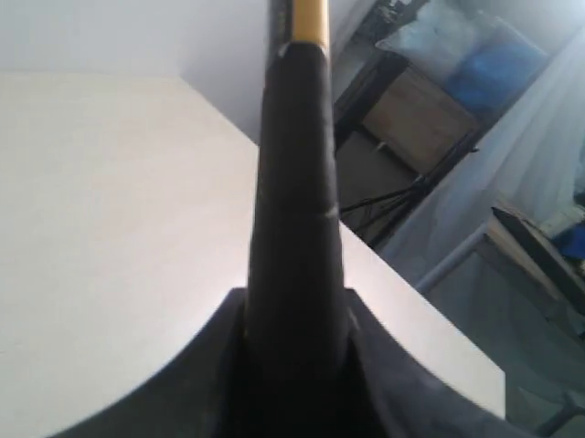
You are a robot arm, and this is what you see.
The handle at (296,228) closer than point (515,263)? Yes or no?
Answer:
yes
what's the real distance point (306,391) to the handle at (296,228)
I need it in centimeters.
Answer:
3.0 centimeters
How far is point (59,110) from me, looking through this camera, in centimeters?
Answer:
51.7 centimeters
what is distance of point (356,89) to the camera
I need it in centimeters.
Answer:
215.3 centimeters
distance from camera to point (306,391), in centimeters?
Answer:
7.4 centimeters
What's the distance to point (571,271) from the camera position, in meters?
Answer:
1.468 meters
